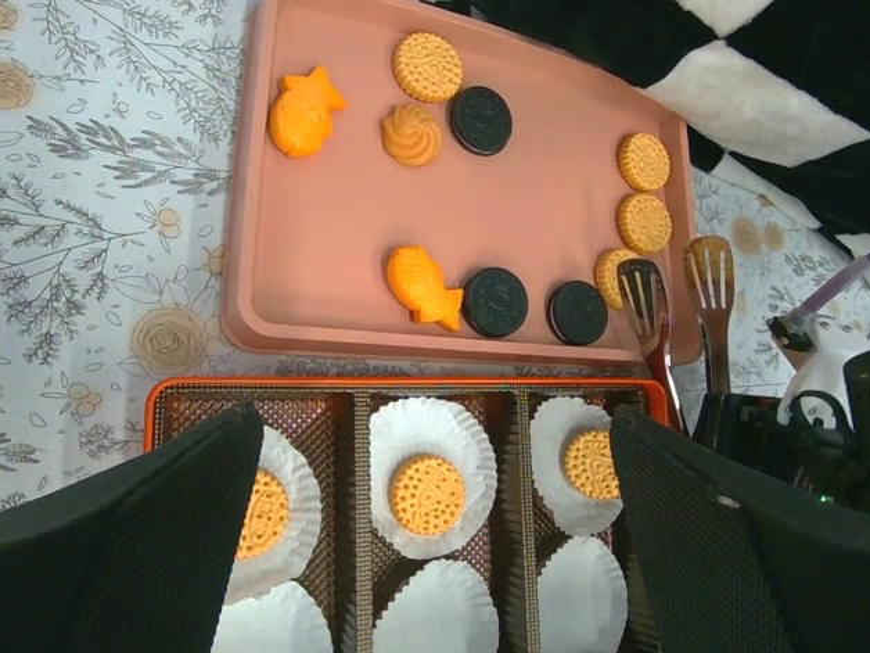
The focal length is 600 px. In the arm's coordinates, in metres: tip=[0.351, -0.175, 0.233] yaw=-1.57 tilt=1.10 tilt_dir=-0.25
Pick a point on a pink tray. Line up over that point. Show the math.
Pink tray: pixel (313, 208)
Where the gripper would land: (278, 430)
Error right in the picture ~ 0.013 m
Error up in the picture ~ 0.134 m
Picture right, in the arm's axes = (cos(yaw), sin(yaw)) = (cos(-1.57), sin(-1.57)) = (0.001, -1.000)
Picture up, in the arm's axes = (-sin(yaw), cos(yaw)) = (1.000, 0.001)
Move = error right * picture right + error up * picture up = 0.013 * (0.001, -1.000) + 0.134 * (1.000, 0.001) = (0.134, -0.013) m
Target = tip + move = (0.351, -0.175) + (0.134, -0.013) = (0.485, -0.188) m
Length of the move = sqrt(0.134**2 + (-0.013)**2) = 0.135 m
Lined up already (within 0.02 m)? 0.135 >= 0.02, so no
